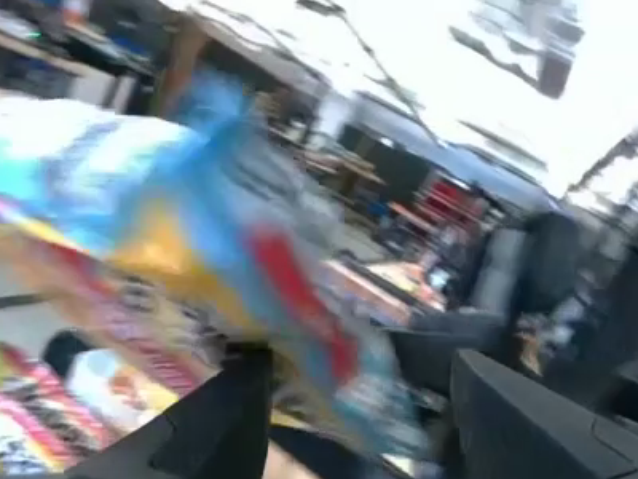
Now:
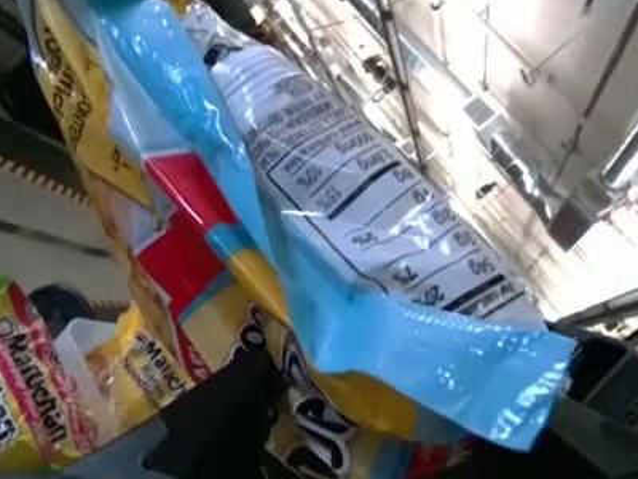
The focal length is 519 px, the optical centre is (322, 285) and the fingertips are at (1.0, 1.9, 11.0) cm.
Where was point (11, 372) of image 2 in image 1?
[28, 421]
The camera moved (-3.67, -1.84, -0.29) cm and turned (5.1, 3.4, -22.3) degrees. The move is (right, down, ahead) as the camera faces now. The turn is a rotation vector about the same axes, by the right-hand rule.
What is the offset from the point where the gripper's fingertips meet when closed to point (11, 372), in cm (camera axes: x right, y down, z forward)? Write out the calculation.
In image 1: (28, 421)
Lens distortion: small
Without the rotation = (28, 421) rotated by (-5.1, -3.4, 22.3) degrees = (-60, 340)
Shift in x = -60 − 11 = -71 px
Pixels from centre = -60 − 322 = -382 px
Depth = (focal length × move right − pixels from centre × move ahead) ÷ shift = (519 × (-3.67) − (-382) × (-0.29)) ÷ (-71) = (-1904.73 − 110.78) ÷ (-71) = -2015.51 ÷ (-71) = 28.4 cm
Right of the camera ≈ -17.2 cm
Down from the camera ≈ 4.8 cm
From the fingertips = (right, down, depth) − fingertips = (-17.2, 4.8, 28.4) − (1.0, 1.9, 11.0) = (-18.2, 2.9, 17.4) cm
Between the fingers? no
